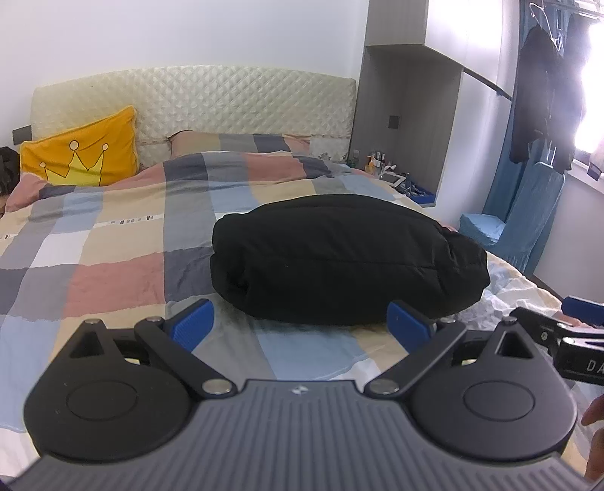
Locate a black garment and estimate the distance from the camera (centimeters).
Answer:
(345,264), 42.1 centimeters

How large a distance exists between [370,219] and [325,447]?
1.526 ft

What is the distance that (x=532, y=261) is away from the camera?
55.02 inches

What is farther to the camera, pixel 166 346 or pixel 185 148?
pixel 185 148

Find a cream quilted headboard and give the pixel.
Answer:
[211,98]

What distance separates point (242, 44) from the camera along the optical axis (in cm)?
114.9

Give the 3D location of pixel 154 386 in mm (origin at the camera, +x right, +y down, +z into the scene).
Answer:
(-36, 37, 56)

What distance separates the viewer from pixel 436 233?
1.616ft

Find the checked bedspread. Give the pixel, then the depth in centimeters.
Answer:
[113,242], 62.8 centimeters

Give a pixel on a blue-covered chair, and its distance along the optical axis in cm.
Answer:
[529,223], 111.2 cm

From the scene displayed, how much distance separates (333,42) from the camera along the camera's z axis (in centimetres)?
131.3

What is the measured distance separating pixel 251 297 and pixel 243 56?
126.1 cm

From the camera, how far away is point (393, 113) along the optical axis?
1.614 m

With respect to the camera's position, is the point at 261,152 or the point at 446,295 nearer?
the point at 446,295

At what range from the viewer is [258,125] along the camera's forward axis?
1.308m

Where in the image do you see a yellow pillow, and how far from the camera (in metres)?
[81, 151], 0.884 metres

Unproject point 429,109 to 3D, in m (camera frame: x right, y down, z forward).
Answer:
(0.771, -0.747, 1.428)

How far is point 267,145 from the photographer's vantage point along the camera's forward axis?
125.7cm

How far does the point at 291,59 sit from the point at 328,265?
4.266ft

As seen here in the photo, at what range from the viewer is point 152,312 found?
45.7 cm

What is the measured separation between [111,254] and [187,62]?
100.8 centimetres

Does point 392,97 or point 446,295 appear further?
point 392,97
